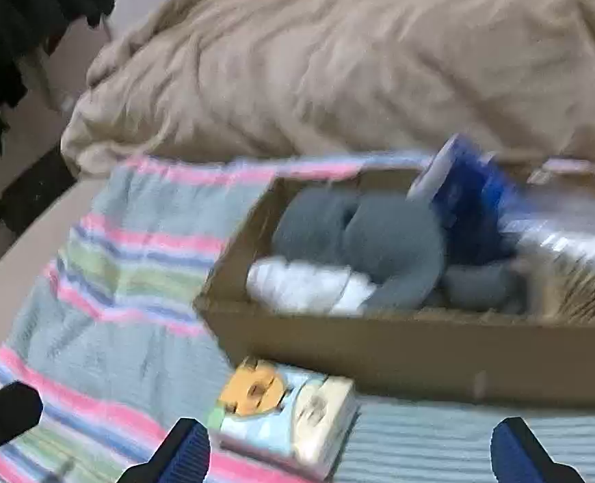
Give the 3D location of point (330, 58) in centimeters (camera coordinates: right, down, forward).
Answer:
(3.0, -19.8, 42.4)

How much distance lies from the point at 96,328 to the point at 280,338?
22.4cm

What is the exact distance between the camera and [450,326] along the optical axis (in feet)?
0.498

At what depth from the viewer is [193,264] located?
0.356 m

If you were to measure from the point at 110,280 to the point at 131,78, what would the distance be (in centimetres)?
36.3

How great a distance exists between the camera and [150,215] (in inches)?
15.96

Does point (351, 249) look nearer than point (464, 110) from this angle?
Yes

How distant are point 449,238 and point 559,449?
132 millimetres

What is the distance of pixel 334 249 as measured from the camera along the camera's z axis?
0.743 feet

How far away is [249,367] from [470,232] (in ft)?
0.466

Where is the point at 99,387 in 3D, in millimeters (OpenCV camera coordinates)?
(-153, 103, 280)

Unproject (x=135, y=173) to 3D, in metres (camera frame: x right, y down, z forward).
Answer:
(-0.174, -0.077, 0.429)

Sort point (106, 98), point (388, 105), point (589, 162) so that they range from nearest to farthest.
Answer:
point (589, 162), point (388, 105), point (106, 98)

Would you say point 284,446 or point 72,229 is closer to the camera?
point 284,446

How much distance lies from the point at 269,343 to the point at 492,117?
266 millimetres

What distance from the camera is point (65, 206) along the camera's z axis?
62.8 cm

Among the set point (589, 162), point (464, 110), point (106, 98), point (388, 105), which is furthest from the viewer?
point (106, 98)

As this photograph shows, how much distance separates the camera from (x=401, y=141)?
38.0cm

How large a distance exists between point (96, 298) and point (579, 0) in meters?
0.512

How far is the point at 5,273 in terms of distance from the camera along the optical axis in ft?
1.714

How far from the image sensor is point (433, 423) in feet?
0.594

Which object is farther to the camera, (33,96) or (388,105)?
(33,96)

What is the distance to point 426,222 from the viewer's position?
0.208 metres
